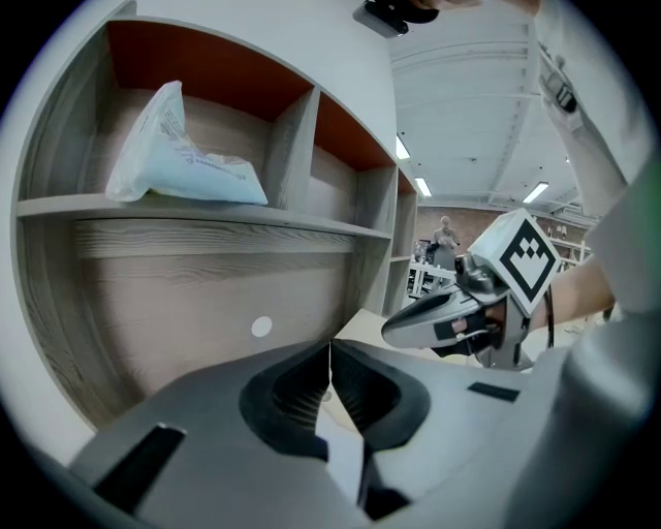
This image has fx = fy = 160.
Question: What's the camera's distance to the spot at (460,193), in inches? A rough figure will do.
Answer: Approx. 132 inches.

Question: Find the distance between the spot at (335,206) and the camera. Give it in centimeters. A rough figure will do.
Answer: Approx. 42 centimeters.

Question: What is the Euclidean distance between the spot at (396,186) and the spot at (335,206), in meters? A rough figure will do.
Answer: Approx. 0.18 meters.

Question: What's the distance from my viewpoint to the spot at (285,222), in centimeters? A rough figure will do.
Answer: Approx. 20 centimeters.

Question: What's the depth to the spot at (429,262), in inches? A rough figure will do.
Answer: Approx. 88 inches.

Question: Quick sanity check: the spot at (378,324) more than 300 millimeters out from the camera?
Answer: Yes.

